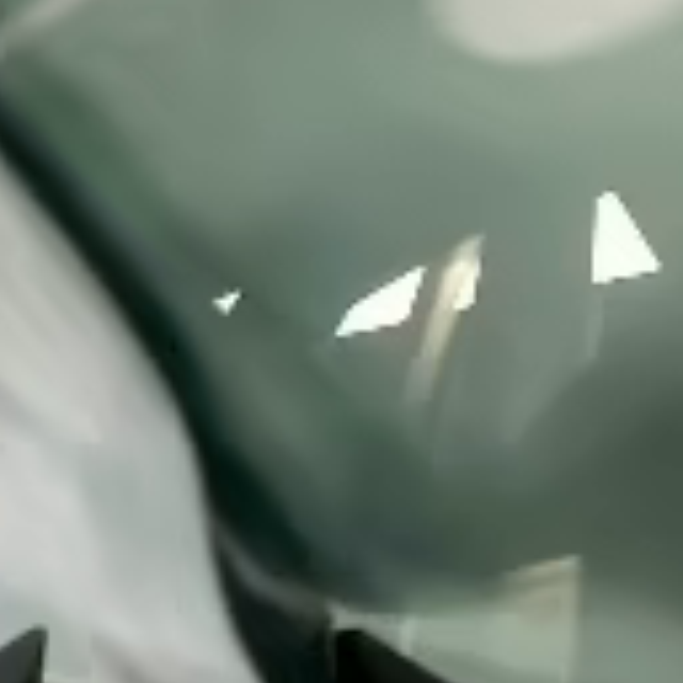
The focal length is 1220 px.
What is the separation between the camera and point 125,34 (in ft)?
0.430

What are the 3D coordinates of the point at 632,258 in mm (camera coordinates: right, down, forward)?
(29, -8, 128)

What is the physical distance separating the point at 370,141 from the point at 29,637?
9.5cm

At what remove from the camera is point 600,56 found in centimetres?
11.3

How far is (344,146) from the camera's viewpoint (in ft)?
0.430

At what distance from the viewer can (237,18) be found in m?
0.124

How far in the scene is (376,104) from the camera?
12.5cm

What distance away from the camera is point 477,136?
12.4 centimetres

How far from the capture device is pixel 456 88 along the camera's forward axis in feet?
0.396

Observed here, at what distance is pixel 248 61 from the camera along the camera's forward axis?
12.7 cm

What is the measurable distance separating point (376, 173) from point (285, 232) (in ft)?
0.053

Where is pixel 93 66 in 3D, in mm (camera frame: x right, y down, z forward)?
(-28, -31, 136)

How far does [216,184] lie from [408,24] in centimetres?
3.4

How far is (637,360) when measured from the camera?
13.9 centimetres

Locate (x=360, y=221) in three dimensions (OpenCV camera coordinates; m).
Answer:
(0.002, -0.013, 0.138)

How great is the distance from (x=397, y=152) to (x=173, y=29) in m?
0.026

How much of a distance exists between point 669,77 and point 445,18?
0.020 meters
